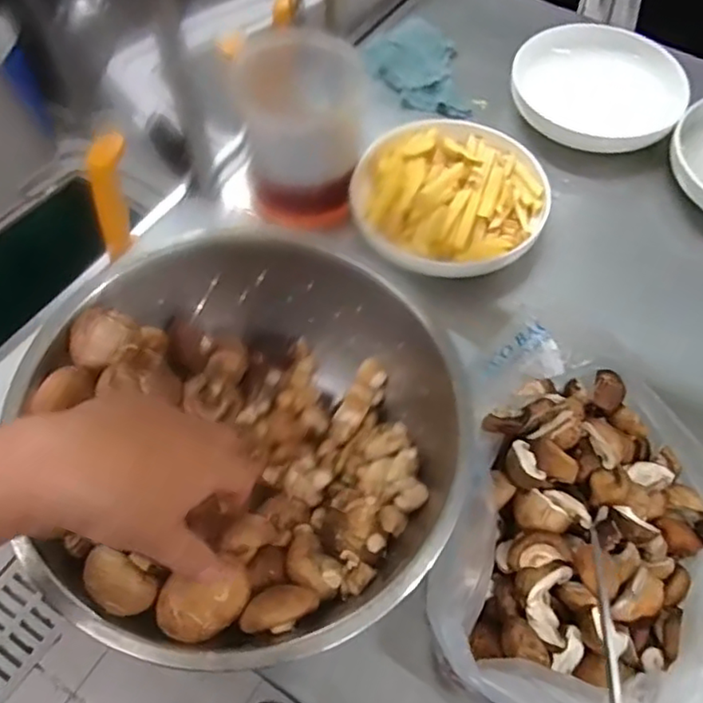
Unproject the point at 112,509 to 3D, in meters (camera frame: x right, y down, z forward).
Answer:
(-0.113, 0.075, 0.294)

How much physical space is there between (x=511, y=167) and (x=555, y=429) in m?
0.39

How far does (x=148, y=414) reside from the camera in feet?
1.03

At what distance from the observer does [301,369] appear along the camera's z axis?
1.902ft

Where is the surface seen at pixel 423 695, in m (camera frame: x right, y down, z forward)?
(0.064, 0.307, 0.534)

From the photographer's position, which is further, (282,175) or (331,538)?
(282,175)

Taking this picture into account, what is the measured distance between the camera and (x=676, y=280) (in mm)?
850

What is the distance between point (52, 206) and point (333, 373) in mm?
726

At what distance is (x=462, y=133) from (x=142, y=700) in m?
1.21

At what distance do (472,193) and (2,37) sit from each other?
1.93 m

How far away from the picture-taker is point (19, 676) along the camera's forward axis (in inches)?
50.40

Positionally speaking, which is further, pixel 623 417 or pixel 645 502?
pixel 623 417

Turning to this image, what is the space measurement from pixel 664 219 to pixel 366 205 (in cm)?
41.5

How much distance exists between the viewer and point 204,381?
528 mm

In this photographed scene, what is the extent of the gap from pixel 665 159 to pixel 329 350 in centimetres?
54.7

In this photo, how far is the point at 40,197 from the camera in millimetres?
1045

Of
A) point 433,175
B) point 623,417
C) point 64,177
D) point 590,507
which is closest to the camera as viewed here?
point 590,507

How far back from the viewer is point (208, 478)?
1.089ft

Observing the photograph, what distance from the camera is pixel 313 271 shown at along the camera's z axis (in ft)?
1.78

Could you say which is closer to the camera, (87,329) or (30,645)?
(87,329)

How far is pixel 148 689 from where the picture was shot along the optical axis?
124.3 centimetres

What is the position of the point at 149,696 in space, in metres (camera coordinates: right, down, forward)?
(-0.411, 0.702, 1.237)

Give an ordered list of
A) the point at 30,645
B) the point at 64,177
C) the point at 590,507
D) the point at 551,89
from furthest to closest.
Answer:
the point at 30,645, the point at 64,177, the point at 551,89, the point at 590,507
